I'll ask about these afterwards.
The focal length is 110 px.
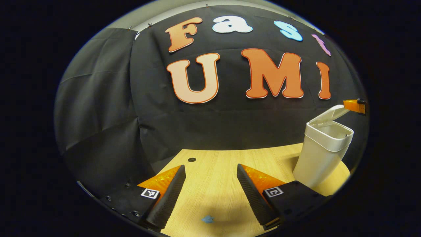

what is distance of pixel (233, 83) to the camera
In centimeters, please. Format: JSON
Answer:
{"estimate_cm": 55.2}
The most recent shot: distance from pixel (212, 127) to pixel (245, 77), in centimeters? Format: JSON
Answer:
{"estimate_cm": 41.2}
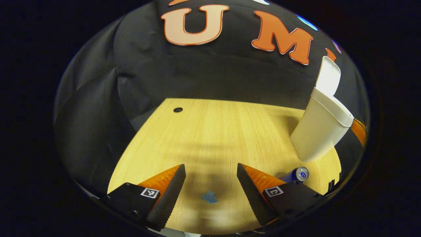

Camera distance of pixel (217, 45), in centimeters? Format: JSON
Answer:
{"estimate_cm": 39.2}
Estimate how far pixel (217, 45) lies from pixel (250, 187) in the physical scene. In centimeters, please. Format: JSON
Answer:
{"estimate_cm": 58.7}
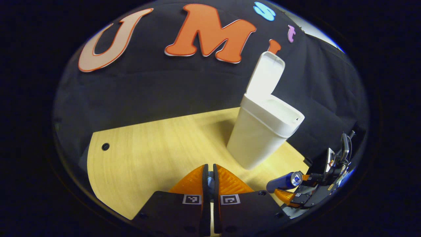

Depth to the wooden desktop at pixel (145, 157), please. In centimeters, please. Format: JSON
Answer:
{"estimate_cm": 38.0}
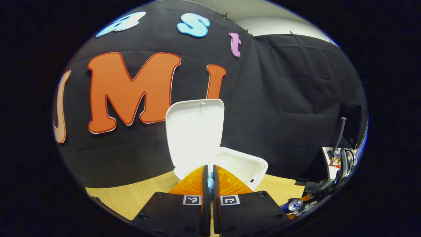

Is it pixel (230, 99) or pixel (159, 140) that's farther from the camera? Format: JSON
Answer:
{"estimate": "pixel (230, 99)"}
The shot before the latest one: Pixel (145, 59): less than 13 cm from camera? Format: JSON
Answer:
{"estimate": false}
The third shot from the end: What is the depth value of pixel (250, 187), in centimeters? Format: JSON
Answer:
{"estimate_cm": 8.4}
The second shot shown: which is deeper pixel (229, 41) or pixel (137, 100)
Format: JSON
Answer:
{"estimate": "pixel (137, 100)"}
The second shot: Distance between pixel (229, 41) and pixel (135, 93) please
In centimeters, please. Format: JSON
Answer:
{"estimate_cm": 70.9}
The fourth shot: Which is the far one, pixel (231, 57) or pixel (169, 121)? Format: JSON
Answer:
{"estimate": "pixel (231, 57)"}
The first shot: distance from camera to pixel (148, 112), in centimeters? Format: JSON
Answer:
{"estimate_cm": 72.4}
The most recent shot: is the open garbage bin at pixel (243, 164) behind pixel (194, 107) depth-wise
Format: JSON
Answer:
{"estimate": true}
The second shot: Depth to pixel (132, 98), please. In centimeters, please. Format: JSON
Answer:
{"estimate_cm": 60.6}
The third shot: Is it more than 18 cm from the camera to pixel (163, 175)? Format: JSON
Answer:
{"estimate": true}
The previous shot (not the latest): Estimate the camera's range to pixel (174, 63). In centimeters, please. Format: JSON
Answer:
{"estimate_cm": 36.4}
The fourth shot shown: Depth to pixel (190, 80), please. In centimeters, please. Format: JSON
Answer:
{"estimate_cm": 48.7}
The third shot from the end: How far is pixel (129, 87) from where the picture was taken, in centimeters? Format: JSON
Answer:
{"estimate_cm": 55.6}
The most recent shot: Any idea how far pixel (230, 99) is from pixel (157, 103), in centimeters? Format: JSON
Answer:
{"estimate_cm": 52.4}
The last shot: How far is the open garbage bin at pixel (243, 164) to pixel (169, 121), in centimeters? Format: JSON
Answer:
{"estimate_cm": 31.1}
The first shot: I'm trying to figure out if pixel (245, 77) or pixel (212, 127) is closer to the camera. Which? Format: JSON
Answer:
{"estimate": "pixel (245, 77)"}
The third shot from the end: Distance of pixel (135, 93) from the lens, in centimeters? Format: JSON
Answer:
{"estimate_cm": 60.5}
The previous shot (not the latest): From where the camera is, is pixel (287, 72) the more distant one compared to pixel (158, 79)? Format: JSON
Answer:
{"estimate": true}
